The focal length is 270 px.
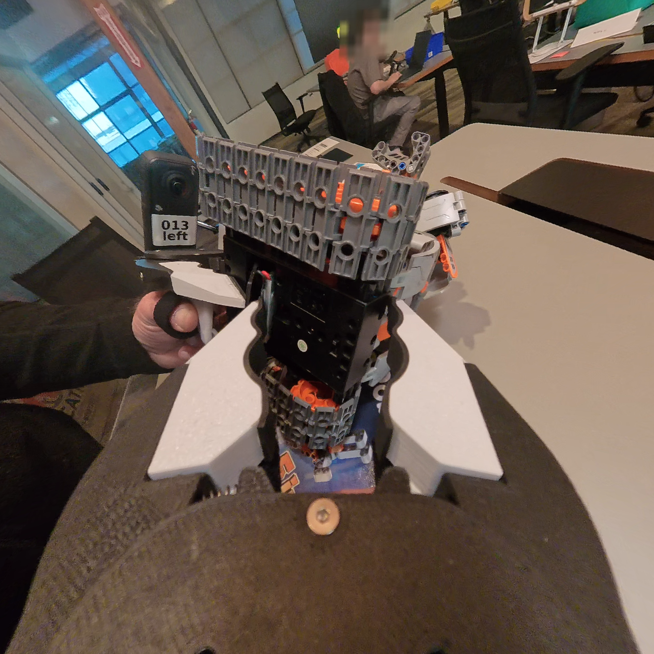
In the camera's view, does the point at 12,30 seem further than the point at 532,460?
Yes

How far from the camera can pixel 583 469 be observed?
17.7 cm

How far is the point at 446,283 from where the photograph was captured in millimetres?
249

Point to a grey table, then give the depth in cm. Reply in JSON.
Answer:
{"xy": [552, 336], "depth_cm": 23.8}

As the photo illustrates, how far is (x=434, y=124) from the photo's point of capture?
3.31 metres

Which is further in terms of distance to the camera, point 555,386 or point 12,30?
point 12,30

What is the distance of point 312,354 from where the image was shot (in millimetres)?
145

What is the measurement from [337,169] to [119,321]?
0.30m

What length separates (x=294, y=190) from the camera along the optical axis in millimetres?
108

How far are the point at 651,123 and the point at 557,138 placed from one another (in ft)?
8.03

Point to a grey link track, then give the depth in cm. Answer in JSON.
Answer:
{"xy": [304, 212], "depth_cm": 10.8}

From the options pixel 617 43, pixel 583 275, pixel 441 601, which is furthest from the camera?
pixel 617 43

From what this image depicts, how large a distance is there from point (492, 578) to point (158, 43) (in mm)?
7093

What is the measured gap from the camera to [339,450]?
190 millimetres

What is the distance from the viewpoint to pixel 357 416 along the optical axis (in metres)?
0.20

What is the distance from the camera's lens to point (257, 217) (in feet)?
0.41

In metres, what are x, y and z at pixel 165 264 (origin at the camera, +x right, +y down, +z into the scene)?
(-0.123, -0.048, 0.209)

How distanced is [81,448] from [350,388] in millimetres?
341

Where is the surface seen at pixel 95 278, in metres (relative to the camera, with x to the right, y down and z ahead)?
(-1.105, -0.230, 1.308)
